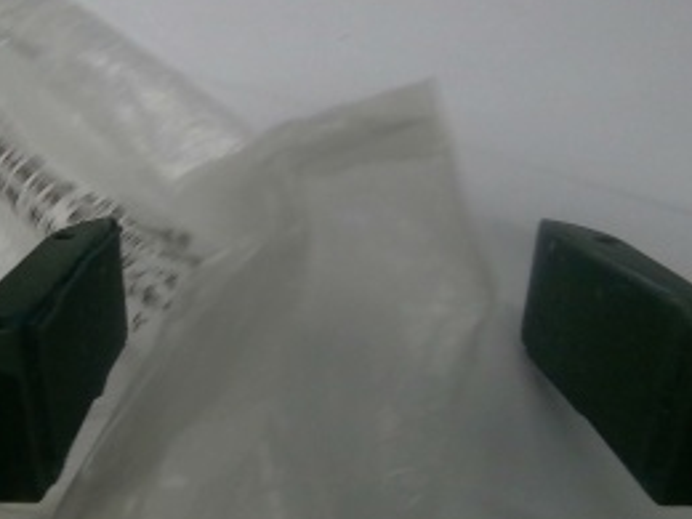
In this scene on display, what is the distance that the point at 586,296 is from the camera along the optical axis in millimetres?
89

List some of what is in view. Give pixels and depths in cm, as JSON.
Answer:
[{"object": "bag", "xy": [315, 320], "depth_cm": 11.6}]

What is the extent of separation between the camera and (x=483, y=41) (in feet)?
0.495

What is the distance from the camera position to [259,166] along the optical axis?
0.459 ft

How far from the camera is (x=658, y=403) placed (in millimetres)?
77

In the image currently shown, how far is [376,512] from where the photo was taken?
10.0 centimetres

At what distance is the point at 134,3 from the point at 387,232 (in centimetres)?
10.5

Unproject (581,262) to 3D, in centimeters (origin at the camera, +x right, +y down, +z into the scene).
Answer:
(3.4, 0.0, 8.9)

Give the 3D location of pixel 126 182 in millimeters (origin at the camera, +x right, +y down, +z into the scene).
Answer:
(-58, -20, 146)

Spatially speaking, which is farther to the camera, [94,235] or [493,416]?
[493,416]

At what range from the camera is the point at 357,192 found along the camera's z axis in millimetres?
132

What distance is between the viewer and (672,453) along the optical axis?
0.076m

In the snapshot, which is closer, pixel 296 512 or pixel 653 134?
pixel 296 512

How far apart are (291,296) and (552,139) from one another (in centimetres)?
7.3

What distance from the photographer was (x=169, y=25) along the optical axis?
6.23 inches

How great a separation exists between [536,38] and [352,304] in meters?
0.086

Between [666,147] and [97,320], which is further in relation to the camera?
[666,147]
